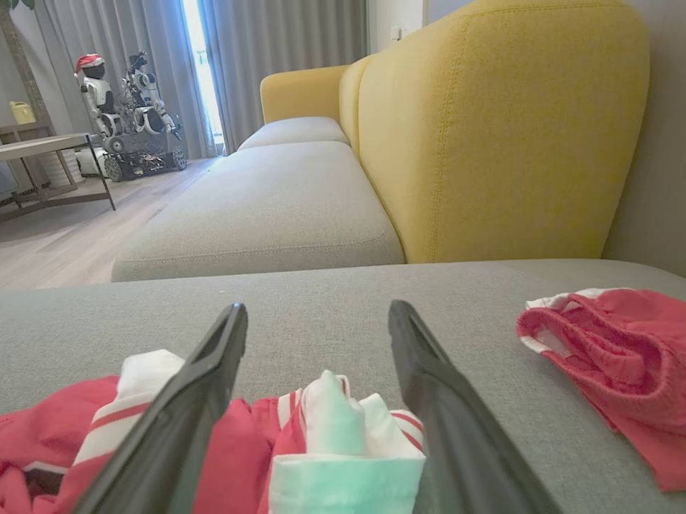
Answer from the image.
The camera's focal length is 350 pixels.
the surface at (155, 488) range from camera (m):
0.052
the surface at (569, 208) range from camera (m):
0.560
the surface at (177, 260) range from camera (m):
0.618
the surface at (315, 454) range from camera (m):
0.134
